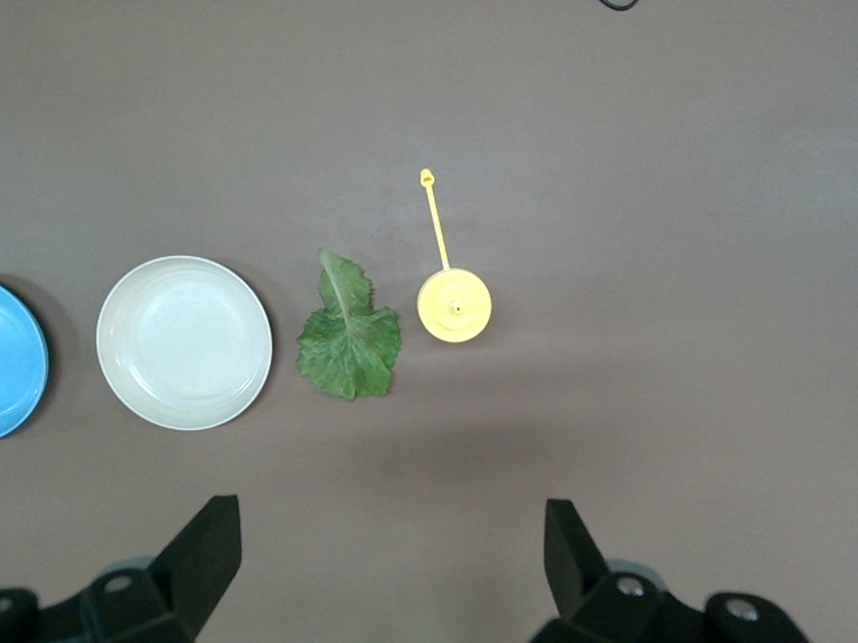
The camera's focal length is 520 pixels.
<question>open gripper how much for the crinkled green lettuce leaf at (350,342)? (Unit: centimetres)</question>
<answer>11.0cm</answer>
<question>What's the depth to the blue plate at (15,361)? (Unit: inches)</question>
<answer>23.4in</answer>
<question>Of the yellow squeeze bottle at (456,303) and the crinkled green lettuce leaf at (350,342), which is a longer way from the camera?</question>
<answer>the crinkled green lettuce leaf</answer>
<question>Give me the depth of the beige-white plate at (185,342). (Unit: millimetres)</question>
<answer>597mm</answer>
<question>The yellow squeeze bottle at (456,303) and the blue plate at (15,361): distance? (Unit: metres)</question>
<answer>0.530m</answer>
